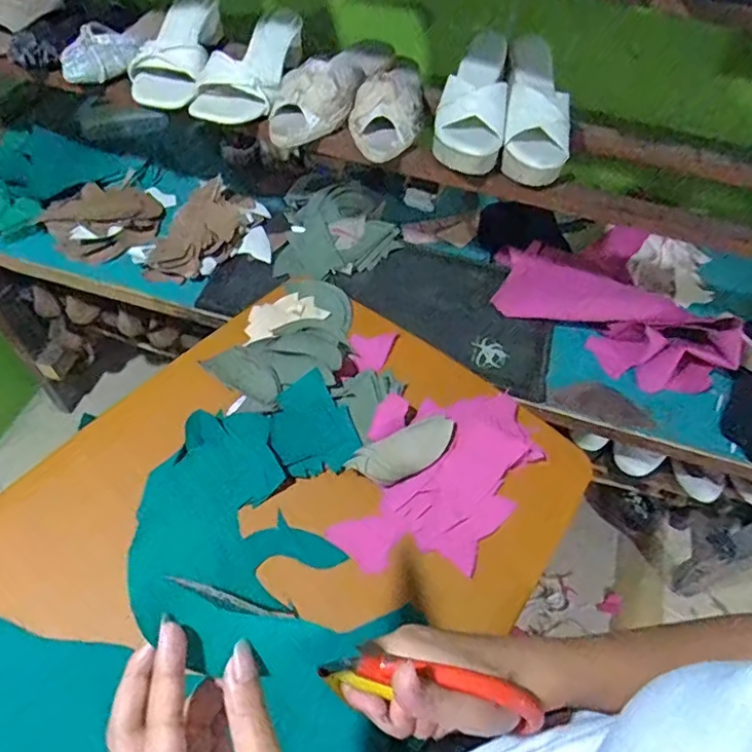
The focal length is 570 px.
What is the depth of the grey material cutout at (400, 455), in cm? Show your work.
Edges: (347, 469), (452, 420)
True span ≈ 12.5 cm
Span in pixels = sqrt((452 - 347)^2 + (469 - 420)^2) = 116 px
Depth = focal length * true span / span in pixels = 570 * 12.5 / 116 = 61.4 cm
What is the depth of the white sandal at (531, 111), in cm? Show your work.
Edges: (541, 37), (530, 186)
True span ≈ 18.9 cm
Span in pixels = sqrt((541 - 530)^2 + (186 - 37)^2) = 149 px
Depth = focal length * true span / span in pixels = 570 * 18.9 / 149 = 72.3 cm
